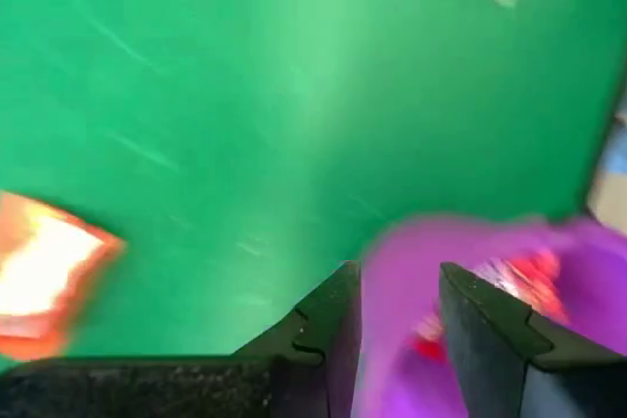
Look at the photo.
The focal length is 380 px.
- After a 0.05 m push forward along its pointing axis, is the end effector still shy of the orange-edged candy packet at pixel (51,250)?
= yes
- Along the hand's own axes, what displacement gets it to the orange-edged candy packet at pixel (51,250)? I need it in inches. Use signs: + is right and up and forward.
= (-7.2, -1.3, 3.4)
